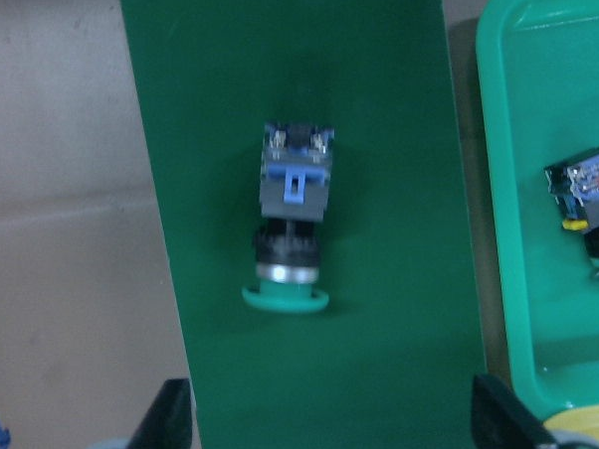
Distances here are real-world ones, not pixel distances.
How far from the spot at (x=29, y=32) is the spot at (x=469, y=381)?
approx. 32.8 centimetres
How far from the spot at (x=433, y=311) is the spot at (x=67, y=423)?
approx. 25.8 centimetres
How far from the spot at (x=122, y=358) is the spot at (x=343, y=183)?
approx. 19.8 centimetres
